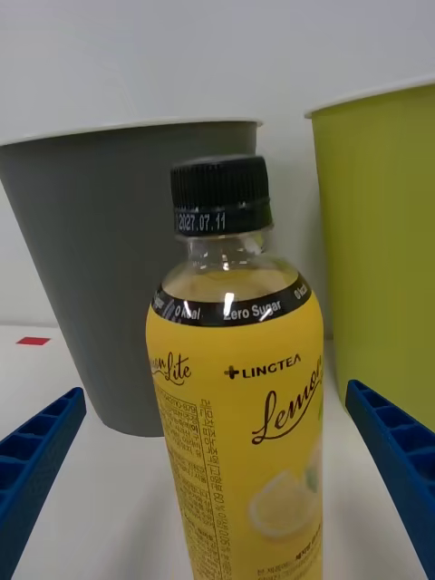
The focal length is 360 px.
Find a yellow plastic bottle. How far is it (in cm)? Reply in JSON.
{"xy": [237, 408], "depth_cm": 10.3}
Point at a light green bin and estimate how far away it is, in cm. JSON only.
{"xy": [381, 245], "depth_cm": 19.8}
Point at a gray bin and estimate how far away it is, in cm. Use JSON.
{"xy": [110, 271], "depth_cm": 21.9}
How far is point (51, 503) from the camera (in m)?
0.237
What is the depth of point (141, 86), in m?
0.352
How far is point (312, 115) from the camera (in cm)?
23.1
